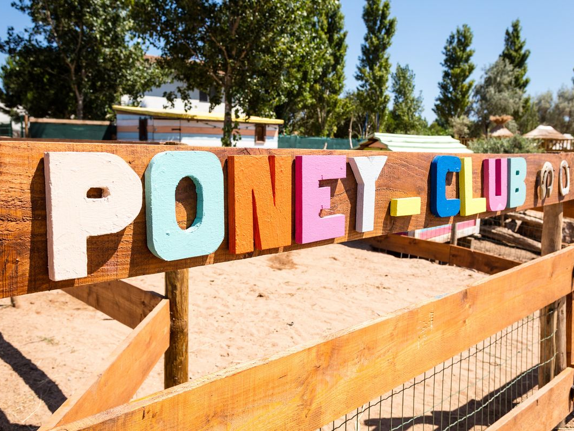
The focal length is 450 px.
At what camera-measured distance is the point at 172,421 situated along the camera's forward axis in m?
1.02

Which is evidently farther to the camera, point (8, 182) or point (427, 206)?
point (427, 206)

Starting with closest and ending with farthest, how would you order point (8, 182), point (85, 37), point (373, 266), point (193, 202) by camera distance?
1. point (8, 182)
2. point (193, 202)
3. point (373, 266)
4. point (85, 37)

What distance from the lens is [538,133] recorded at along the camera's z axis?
25528mm

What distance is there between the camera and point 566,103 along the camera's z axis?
43379mm

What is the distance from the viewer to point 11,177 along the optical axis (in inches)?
38.0

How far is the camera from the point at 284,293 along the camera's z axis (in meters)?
6.41

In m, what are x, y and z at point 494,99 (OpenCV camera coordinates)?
(17.51, -9.73, 37.82)

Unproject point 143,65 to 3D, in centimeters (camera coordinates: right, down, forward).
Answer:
(-758, -790, 2342)

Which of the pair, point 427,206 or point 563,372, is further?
point 563,372

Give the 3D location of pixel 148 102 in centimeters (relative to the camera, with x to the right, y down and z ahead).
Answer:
(-835, -684, 2680)

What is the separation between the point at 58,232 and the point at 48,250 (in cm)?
6

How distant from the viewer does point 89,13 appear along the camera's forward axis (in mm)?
20231

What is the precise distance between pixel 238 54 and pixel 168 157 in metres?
15.3

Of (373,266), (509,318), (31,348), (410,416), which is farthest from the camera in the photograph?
(373,266)

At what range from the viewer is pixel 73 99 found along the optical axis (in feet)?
76.2

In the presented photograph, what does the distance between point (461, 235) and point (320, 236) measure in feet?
30.4

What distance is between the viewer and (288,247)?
159 centimetres

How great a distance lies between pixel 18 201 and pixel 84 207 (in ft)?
0.45

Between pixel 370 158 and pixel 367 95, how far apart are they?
103ft

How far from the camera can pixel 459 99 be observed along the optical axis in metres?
35.4

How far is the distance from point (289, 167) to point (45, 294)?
17.3ft

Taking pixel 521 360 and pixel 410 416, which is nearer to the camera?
pixel 410 416
